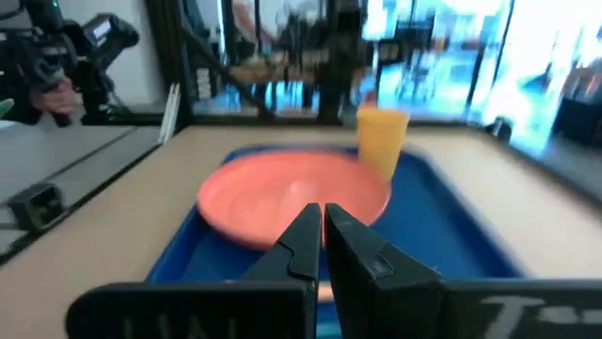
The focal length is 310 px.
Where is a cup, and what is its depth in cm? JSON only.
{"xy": [381, 122], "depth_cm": 46.1}
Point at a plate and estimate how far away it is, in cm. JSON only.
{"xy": [256, 193], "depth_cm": 46.1}
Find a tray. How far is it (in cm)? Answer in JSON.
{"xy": [427, 224], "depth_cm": 40.3}
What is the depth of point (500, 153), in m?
0.627
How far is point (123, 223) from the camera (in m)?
0.416
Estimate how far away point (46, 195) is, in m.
0.389
